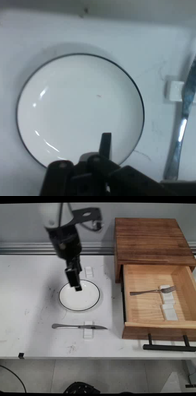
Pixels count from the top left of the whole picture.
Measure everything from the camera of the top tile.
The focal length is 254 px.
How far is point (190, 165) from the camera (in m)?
0.40
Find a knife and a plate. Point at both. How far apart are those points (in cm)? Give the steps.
Knife: pixel (185, 116), depth ~ 38.6 cm
Plate: pixel (80, 109), depth ~ 38.1 cm
Gap across the image ~ 15.9 cm
Depth gap = 38.6 - 38.1 = 0.5 cm
Distance = sqrt(gap across the image**2 + depth gap**2) = sqrt(15.9**2 + 0.5**2) = 15.9 cm
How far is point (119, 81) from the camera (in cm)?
37.5
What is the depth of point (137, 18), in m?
0.38
